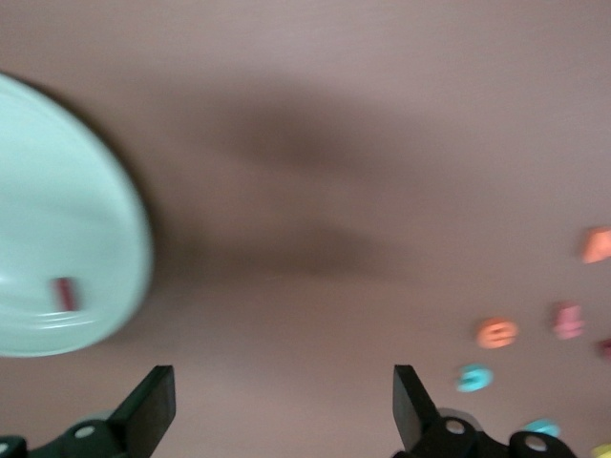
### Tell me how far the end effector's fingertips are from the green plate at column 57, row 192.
That's about 18.6 cm.

